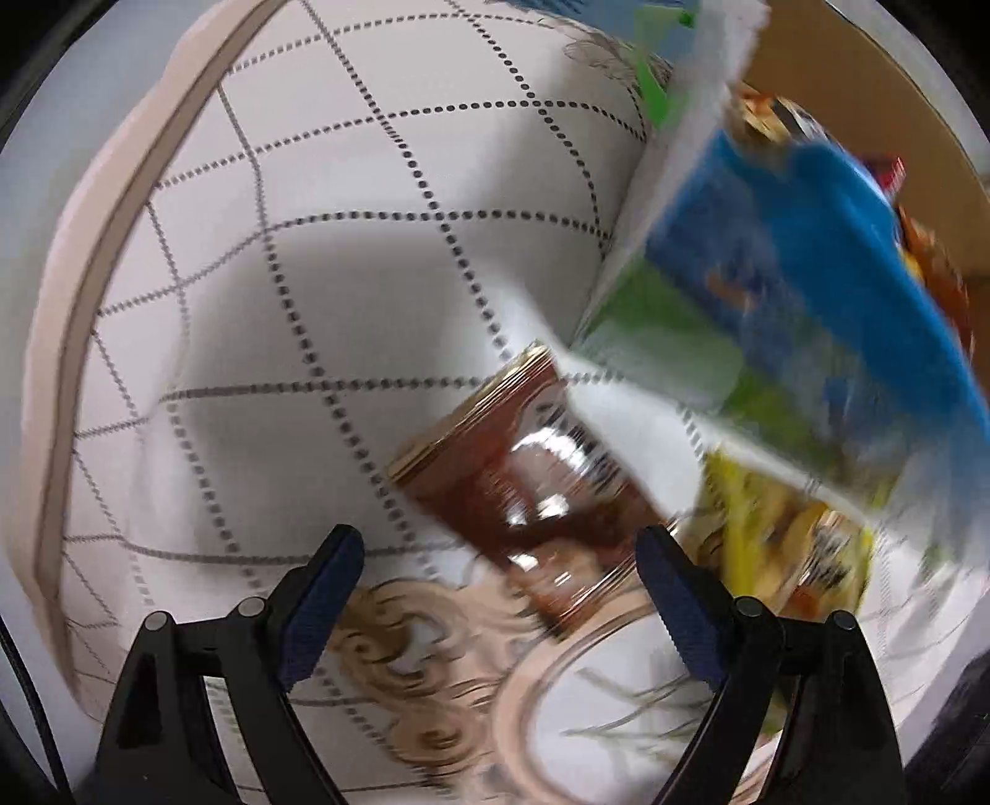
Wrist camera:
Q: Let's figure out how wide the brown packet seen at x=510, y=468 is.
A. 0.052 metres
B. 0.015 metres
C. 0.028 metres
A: A
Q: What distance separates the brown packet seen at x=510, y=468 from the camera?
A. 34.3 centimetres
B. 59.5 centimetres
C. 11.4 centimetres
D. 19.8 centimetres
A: C
